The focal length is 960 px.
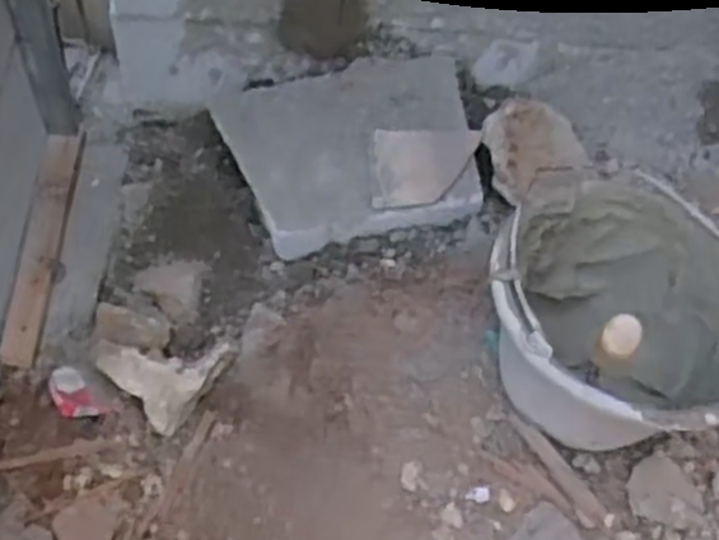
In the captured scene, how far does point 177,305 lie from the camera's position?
115.7 cm

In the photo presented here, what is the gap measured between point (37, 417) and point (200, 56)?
18.42 inches

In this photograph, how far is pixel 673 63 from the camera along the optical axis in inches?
44.36

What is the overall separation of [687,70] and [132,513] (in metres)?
0.806

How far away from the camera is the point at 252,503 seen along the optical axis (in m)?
1.004

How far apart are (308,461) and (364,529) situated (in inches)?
3.92

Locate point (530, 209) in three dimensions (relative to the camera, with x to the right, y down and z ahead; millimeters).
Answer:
(153, -54, 857)

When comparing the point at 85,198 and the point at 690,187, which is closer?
the point at 690,187

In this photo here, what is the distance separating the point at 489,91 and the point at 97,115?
1.673ft

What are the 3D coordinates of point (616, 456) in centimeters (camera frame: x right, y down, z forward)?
(24.7, 17.9, 91.8)

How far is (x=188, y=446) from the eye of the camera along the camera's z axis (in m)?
1.078

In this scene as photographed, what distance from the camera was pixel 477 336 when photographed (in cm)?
96.7

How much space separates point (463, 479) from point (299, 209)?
0.371 meters

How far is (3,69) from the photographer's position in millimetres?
1022

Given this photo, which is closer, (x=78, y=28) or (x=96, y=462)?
(x=96, y=462)

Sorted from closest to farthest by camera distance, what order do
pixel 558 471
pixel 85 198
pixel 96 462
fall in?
pixel 558 471, pixel 96 462, pixel 85 198

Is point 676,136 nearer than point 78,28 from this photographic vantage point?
Yes

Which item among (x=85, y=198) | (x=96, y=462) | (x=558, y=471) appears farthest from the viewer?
(x=85, y=198)

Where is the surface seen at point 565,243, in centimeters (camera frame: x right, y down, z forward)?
(19.6, -2.5, 90.6)

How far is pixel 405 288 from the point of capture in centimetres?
104.3

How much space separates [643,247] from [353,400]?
0.321 meters

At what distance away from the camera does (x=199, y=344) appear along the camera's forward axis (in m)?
1.134

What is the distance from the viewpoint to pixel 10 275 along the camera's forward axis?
110.2 centimetres
